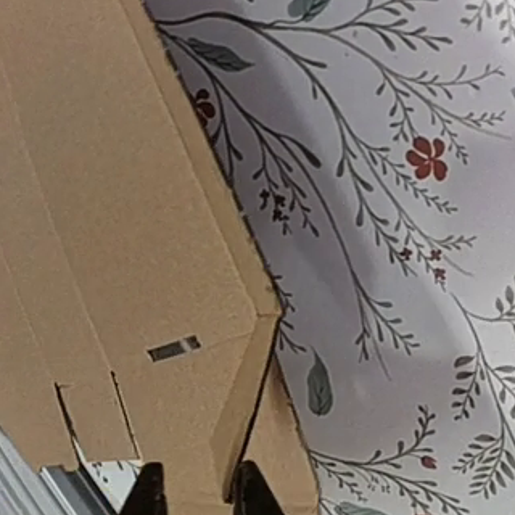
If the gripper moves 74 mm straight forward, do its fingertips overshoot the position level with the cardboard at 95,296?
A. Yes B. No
B. No
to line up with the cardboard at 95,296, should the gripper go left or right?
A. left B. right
A. left
